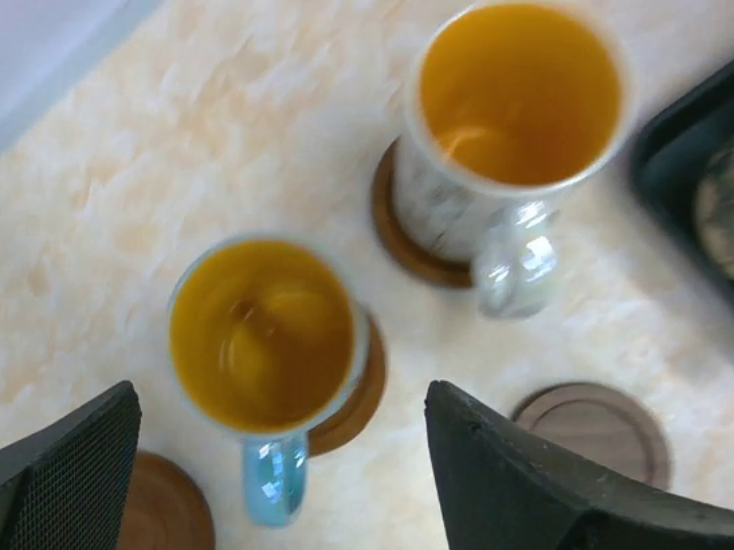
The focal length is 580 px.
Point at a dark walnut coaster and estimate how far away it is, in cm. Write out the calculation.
Position in the image: (341, 428)
Edge pixels: (326, 453), (382, 342)
Apparent size = sqrt((382 - 326)**2 + (453 - 342)**2) = 124 px
Actual size ~ 7.4 cm
Distance = focal length * actual size / apparent size = 580 * 7.4 / 124 = 34.6 cm
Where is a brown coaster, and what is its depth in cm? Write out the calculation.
Position in the image: (587, 416)
Edge pixels: (538, 394), (669, 456)
Apparent size = sqrt((669 - 538)**2 + (456 - 394)**2) = 145 px
Actual size ~ 7.7 cm
Distance = focal length * actual size / apparent size = 580 * 7.7 / 145 = 30.8 cm
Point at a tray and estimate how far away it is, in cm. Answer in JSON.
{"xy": [685, 134], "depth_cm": 34.4}
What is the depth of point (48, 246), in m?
0.395
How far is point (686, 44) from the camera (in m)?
0.352
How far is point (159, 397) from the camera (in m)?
0.369
